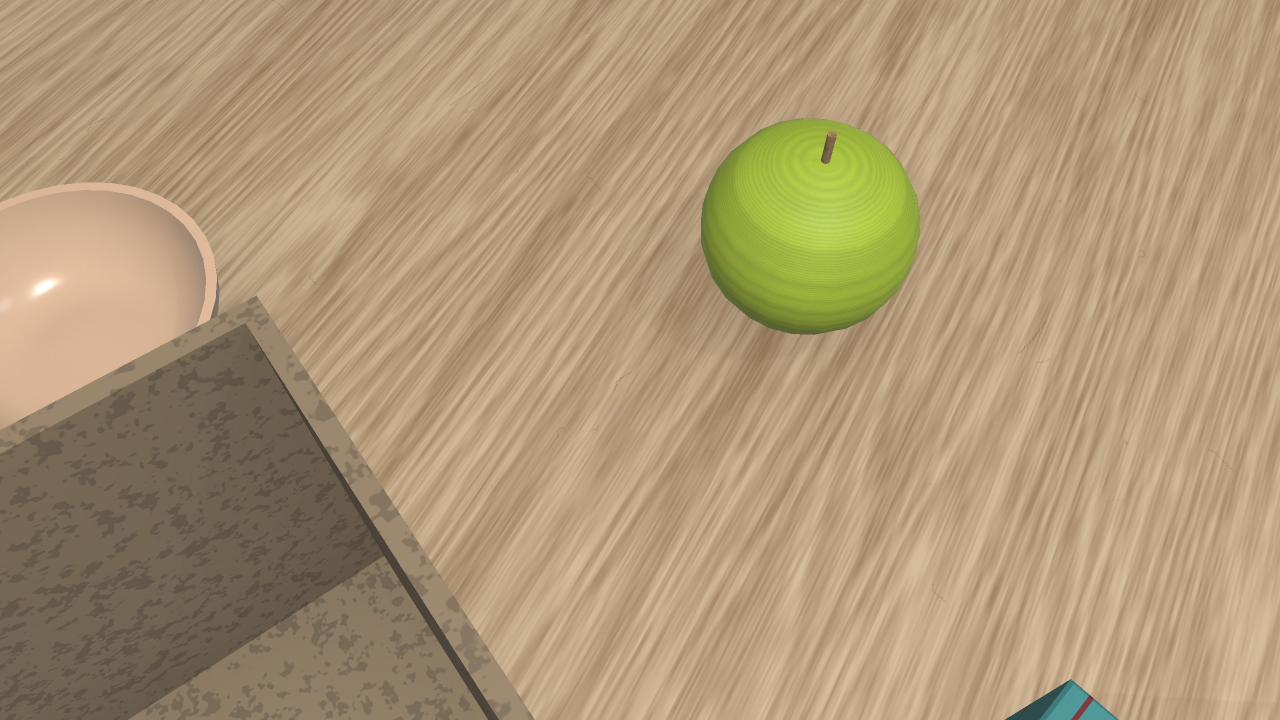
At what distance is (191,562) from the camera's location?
0.217 meters

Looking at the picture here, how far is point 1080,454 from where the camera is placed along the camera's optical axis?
0.295 m

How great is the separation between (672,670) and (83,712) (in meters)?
0.140

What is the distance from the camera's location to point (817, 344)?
0.313m

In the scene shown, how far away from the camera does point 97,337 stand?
0.306 meters

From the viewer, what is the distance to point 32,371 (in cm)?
29.9

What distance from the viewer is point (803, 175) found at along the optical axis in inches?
10.70

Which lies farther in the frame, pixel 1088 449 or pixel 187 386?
pixel 1088 449

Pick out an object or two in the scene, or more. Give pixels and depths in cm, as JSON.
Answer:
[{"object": "bowl", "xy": [93, 287], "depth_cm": 31.4}]

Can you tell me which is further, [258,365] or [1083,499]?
[1083,499]

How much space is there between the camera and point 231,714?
0.252 m

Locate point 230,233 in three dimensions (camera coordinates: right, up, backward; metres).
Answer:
(-0.134, 0.041, -0.331)

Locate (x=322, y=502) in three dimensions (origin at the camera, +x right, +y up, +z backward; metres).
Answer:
(-0.073, -0.033, -0.233)

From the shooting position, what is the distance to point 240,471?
8.02 inches

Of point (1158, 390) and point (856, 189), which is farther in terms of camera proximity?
point (1158, 390)

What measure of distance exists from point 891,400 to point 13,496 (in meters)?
0.225

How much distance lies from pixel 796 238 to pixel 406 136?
156mm

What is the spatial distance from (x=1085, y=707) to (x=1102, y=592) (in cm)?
9.3
